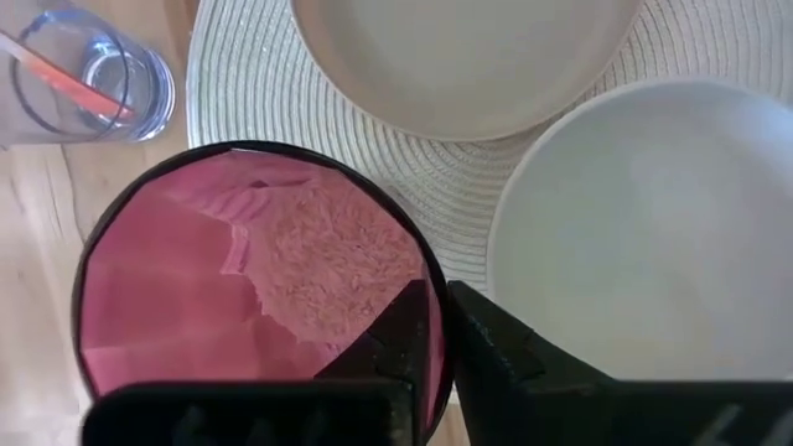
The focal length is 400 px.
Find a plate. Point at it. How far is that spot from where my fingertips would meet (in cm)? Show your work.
Where the fingertips would meet: pixel (437, 297), depth: about 11.0 cm
Plate: pixel (461, 68), depth: about 22.7 cm
Ahead = object depth - fingertip depth = 22.7 - 11.0 = 11.7 cm
Right of the fingertips: about 2.5 cm
Down from the fingertips: about -10.9 cm
Total distance = sqrt(ahead^2 + right^2 + down^2) = sqrt(11.7^2 + 2.5^2 + (-10.9)^2) = 16.2 cm
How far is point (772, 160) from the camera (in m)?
0.170
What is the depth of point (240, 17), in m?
0.233
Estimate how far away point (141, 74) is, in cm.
22.0
